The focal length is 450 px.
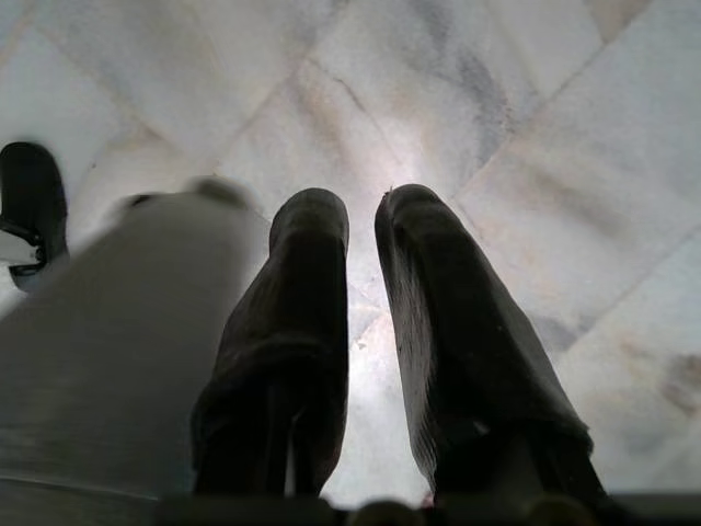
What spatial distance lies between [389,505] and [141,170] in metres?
0.608

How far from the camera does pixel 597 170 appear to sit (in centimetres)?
65.1

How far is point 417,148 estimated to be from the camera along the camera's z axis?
2.016ft

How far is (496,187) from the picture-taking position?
25.21 inches

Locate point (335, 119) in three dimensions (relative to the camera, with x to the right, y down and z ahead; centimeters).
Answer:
(-2.0, -18.4, 59.4)

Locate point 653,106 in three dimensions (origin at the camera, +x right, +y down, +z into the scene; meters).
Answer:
(0.436, -0.217, 0.637)

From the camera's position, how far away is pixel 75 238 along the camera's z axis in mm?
578

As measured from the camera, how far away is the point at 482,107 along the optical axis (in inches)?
24.19

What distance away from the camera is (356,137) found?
0.602m

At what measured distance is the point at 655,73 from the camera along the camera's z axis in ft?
2.050

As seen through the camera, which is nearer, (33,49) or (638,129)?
(33,49)

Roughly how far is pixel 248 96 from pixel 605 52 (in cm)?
49.5

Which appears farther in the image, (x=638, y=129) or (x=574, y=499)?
(x=638, y=129)

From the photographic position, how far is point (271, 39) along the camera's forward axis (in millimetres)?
574

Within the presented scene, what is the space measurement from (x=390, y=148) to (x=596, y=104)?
30.5 cm

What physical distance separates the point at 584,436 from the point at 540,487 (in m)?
0.011

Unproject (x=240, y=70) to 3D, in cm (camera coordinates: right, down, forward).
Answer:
(-14.2, -24.0, 56.9)

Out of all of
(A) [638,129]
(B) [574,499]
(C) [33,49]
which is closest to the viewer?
(B) [574,499]

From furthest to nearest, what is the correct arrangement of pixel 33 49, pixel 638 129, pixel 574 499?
1. pixel 638 129
2. pixel 33 49
3. pixel 574 499

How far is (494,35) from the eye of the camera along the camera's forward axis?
0.599 metres

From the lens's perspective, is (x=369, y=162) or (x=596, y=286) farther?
(x=596, y=286)

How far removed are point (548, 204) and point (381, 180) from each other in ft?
0.830

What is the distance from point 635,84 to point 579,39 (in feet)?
0.349
